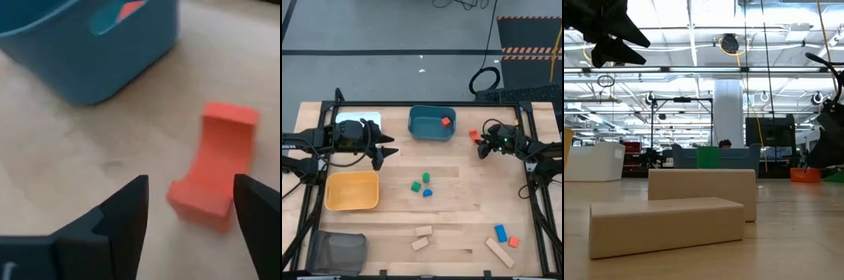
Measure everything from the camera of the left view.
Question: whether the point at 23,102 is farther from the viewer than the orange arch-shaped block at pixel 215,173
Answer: Yes

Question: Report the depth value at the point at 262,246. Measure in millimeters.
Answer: 76 millimeters

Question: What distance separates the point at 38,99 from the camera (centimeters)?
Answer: 23.4 centimeters

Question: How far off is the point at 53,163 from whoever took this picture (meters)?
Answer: 0.185 meters

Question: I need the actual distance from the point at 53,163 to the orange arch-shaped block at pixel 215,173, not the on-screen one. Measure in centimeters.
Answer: 11.5 centimeters

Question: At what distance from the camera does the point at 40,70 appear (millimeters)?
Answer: 161 millimeters

